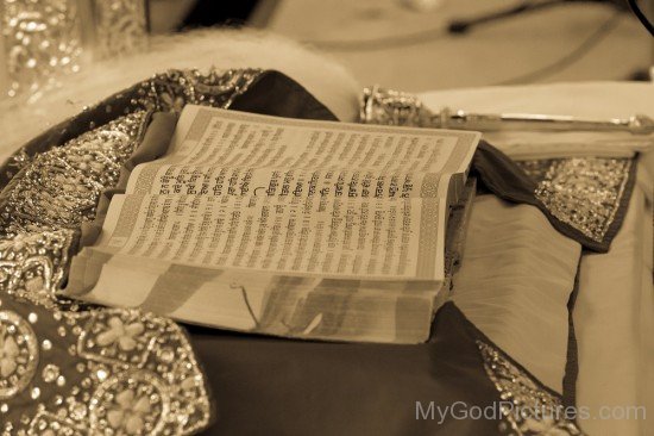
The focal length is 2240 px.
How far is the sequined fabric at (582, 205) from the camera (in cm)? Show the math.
Opposite edges: (518, 163), (633, 163)
Physical span ≈ 14.3 cm
Apparent span = 633 - 518 = 115 px
Depth = focal length × physical span / apparent span = 2240 × 14.3 / 115 = 278.5 cm
